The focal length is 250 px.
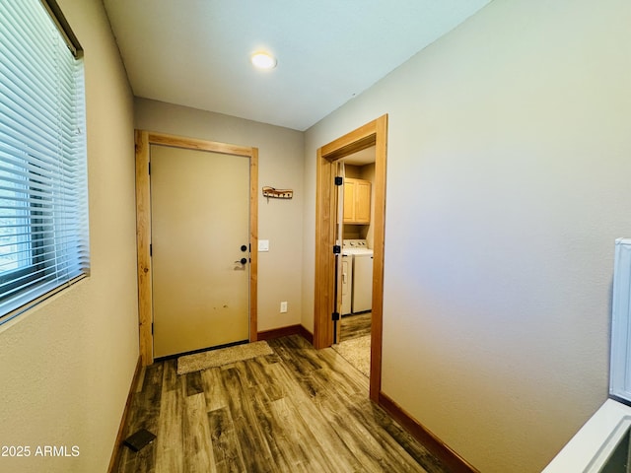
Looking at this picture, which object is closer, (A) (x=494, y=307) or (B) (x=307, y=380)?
(A) (x=494, y=307)

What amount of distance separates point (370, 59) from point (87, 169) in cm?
174

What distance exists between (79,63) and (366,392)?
2632 millimetres

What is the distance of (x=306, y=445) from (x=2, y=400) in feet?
5.03

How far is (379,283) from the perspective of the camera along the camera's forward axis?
1922mm

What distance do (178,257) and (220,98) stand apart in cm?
155

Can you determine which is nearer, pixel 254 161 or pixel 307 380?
pixel 307 380

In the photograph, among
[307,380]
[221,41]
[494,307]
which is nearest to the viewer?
[494,307]

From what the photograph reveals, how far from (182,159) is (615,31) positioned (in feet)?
9.32

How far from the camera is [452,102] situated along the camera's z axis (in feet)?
4.73

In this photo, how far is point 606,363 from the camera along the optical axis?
926 mm

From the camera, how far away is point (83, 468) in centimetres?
96

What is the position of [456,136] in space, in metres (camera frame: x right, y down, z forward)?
(0.79, -0.56, 1.42)

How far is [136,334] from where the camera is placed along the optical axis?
2217 mm

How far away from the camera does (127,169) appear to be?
1947 millimetres

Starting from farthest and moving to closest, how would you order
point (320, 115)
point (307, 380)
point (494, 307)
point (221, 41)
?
point (320, 115)
point (307, 380)
point (221, 41)
point (494, 307)

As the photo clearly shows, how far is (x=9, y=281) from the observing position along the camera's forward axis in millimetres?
648

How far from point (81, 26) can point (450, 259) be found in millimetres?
2020

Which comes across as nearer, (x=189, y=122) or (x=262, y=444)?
(x=262, y=444)

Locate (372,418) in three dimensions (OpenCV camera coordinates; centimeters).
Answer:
(40, 130, 181)

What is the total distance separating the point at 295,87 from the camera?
2.10m

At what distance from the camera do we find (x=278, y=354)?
105 inches

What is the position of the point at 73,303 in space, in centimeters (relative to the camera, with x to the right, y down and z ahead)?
(-88, 24, 92)
